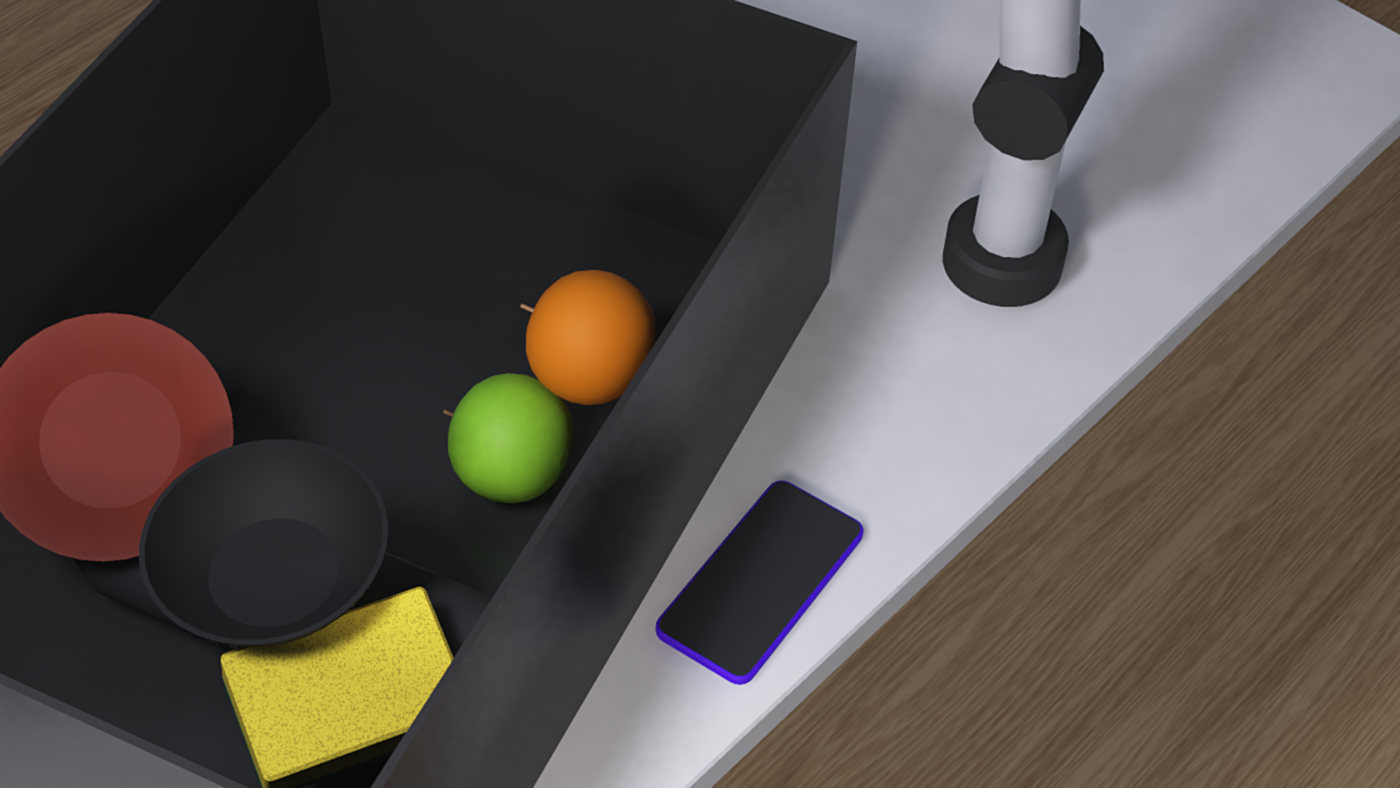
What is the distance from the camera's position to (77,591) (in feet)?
4.241

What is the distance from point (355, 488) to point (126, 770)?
0.219 m

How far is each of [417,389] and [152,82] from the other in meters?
0.256

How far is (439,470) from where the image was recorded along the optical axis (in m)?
1.359

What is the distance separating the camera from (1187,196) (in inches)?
60.56

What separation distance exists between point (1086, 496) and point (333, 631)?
1500 mm

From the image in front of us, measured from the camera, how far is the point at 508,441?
1286 mm

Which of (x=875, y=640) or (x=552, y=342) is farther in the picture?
(x=875, y=640)

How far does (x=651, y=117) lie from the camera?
142.7 cm

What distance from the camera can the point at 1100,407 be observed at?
4.681ft

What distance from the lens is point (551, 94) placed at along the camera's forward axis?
1.454 meters

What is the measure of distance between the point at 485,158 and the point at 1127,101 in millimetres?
481

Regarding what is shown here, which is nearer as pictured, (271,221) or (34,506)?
(34,506)

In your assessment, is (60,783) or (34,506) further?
(34,506)

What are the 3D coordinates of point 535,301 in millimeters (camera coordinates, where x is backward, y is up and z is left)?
(-1451, 63, 112)

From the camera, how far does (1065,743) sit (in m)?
2.283

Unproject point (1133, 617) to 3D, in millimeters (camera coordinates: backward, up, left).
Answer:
(-2387, -250, -485)
